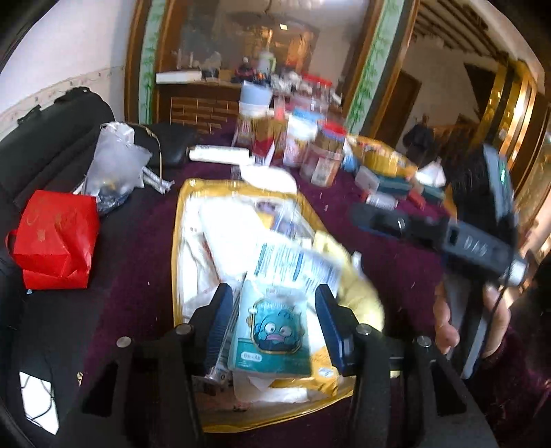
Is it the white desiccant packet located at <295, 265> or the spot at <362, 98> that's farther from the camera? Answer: The spot at <362, 98> lies farther out.
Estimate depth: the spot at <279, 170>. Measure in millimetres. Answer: Maybe 452 mm.
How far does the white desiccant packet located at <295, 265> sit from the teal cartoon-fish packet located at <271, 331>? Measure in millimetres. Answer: Around 69 mm.
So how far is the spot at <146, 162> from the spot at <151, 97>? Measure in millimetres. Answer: ~822 mm
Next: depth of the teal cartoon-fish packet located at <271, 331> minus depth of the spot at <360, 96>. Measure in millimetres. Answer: Looks like -1033 mm.
